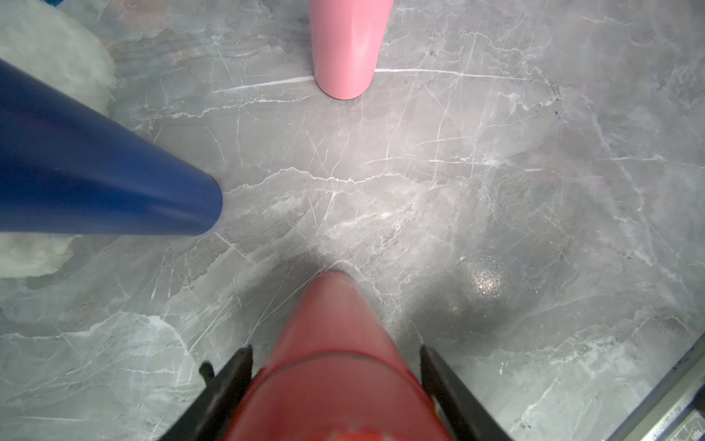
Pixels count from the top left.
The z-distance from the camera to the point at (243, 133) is 25cm.
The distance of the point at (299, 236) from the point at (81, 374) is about 24cm.
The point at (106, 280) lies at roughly 24cm from the camera.
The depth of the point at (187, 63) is 25cm.
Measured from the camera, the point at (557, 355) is 25cm away.
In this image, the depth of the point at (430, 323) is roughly 25cm.
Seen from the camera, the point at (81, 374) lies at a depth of 23cm.
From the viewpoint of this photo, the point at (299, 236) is 25cm away.
